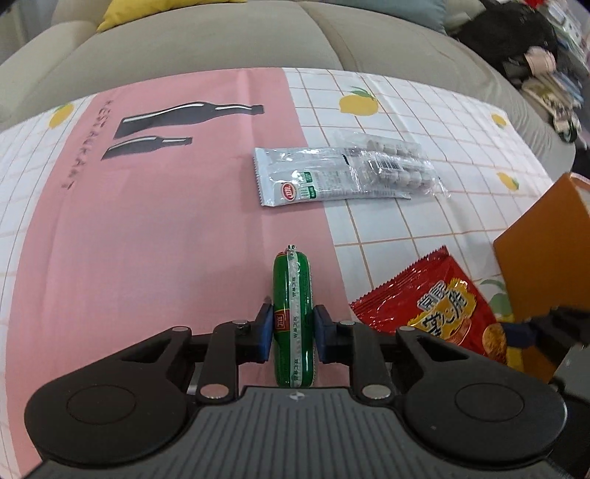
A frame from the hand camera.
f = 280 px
Between point column 81, row 198 and point column 491, row 373, the nearer to the camera turns out to be point column 491, row 373.
Seen from the camera, point column 289, row 227 lies at a depth of 207 mm.
The distance from the camera to point column 305, row 105 is 293 mm.
The distance between the lens and point column 189, row 73 is 329 mm.
From where the picture was taken, point column 87, row 244 is about 177 mm away.
The range from the camera to point column 64, row 260 is 167 mm.
distance from point column 64, row 260 to point column 87, row 244 is roughly 27 mm
